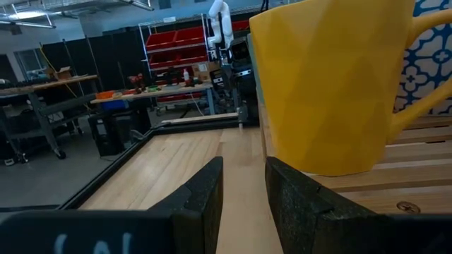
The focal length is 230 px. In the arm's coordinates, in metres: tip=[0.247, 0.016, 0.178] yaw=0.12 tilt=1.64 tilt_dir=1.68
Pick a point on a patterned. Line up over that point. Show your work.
Patterned: at (427, 60)
Going straight down, the gripper lands: below the image
Offset right in the image ≈ 0.161 m
Offset up in the image ≈ 0.096 m
Image right, in the arm's axes = (cos(yaw), sin(yaw)) = (cos(0.12), sin(0.12)) = (0.993, 0.120)
Image up, in the arm's axes = (-sin(yaw), cos(yaw)) = (-0.120, 0.993)
Move = offset right × image right + offset up × image up = 0.161 × (0.993, 0.120) + 0.096 × (-0.120, 0.993) = (0.148, 0.115) m
New position = tip + move = (0.247, 0.016) + (0.148, 0.115) = (0.395, 0.131) m
Distance to move = √(0.148² + 0.115²) = 0.187 m
Lined up to begin with (within 0.02 m)? 0.187 ≥ 0.02, so no
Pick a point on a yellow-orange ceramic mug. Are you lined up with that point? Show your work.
Yellow-orange ceramic mug: at (330, 43)
Going straight down, the gripper lands: below the image
Offset right in the image ≈ 0.046 m
Offset up in the image ≈ 0.018 m
Image right, in the arm's axes = (cos(yaw), sin(yaw)) = (cos(0.12), sin(0.12)) = (0.993, 0.120)
Image up, in the arm's axes = (-sin(yaw), cos(yaw)) = (-0.120, 0.993)
Move = offset right × image right + offset up × image up = 0.046 × (0.993, 0.120) + 0.018 × (-0.120, 0.993) = (0.044, 0.023) m
New position = tip + move = (0.247, 0.016) + (0.044, 0.023) = (0.291, 0.039) m
Distance to move = √(0.044² + 0.023²) = 0.050 m
Lined up (within 0.02 m)? 0.050 ≥ 0.02, so no
